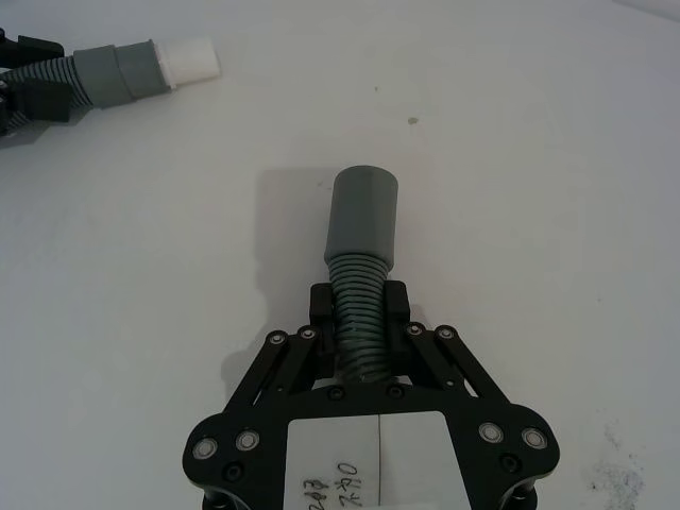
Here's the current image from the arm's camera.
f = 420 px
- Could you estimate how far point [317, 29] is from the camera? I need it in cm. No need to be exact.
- Estimated at 22 centimetres.
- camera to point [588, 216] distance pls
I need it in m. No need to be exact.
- That's 0.18 metres.
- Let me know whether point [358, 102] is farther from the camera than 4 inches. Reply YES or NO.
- YES
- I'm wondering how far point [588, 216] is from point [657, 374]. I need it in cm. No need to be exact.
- It's about 7 centimetres.
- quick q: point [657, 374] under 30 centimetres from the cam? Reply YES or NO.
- YES
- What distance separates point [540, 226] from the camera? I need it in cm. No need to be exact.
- Its depth is about 18 centimetres.
